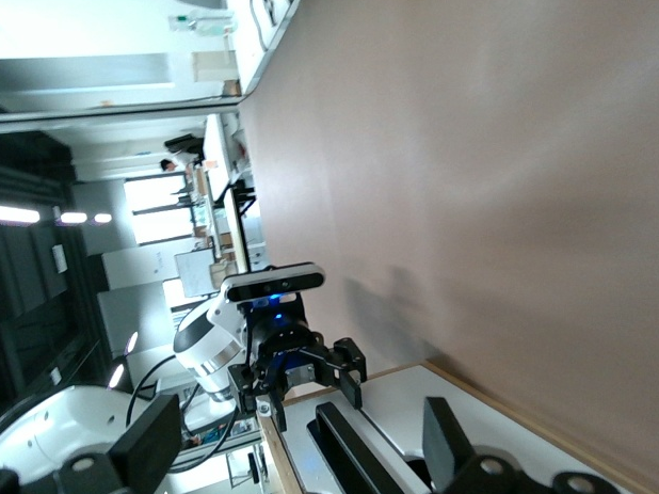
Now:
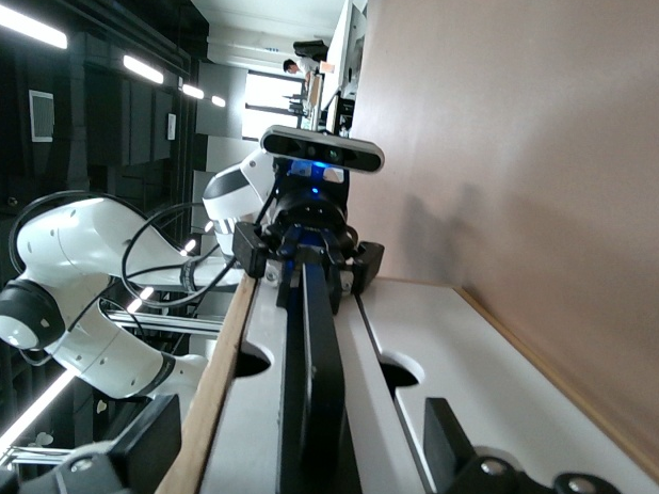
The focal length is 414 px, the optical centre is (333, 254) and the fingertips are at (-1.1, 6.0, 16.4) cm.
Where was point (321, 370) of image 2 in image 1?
out of view
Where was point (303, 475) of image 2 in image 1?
out of view
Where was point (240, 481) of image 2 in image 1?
out of view
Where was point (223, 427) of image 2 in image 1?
out of view
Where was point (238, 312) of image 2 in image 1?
[284, 467]
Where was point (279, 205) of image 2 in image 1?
[255, 339]
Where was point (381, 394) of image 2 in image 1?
[421, 489]
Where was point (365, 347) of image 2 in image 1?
[388, 452]
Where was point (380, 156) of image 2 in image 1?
[321, 273]
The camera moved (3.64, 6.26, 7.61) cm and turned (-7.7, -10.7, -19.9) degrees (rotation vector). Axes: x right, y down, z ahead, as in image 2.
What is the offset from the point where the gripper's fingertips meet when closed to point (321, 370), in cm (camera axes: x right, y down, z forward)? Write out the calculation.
Match in image 1: out of view, so can't triangulate
Depth by eye ≈ 15.3 cm
Right of the camera = (x − centre x) × depth ÷ focal length = (321 − 333) × 15.3 ÷ 414 = -0.4 cm
Down from the camera = (y − centre y) × depth ÷ focal length = (370 − 254) × 15.3 ÷ 414 = 4.3 cm
From the fingertips = (right, down, depth) − fingertips = (-0.4, 4.3, 15.3) − (-1.1, 6.0, 16.4) = (0.7, -1.7, -1.1) cm
Is that point where the fingertips would close? maybe
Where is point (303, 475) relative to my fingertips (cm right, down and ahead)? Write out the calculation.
Match in image 1: out of view, so can't triangulate
Depth by eye ≈ 14.4 cm
Right of the camera = (x − centre x) × depth ÷ focal length = (303 − 333) × 14.4 ÷ 414 = -1.0 cm
Down from the camera = (y − centre y) × depth ÷ focal length = (475 − 254) × 14.4 ÷ 414 = 7.7 cm
From the fingertips = (right, down, depth) − fingertips = (-1.0, 7.7, 14.4) − (-1.1, 6.0, 16.4) = (0.1, 1.7, -2.0) cm
Is that point where the fingertips would close? maybe
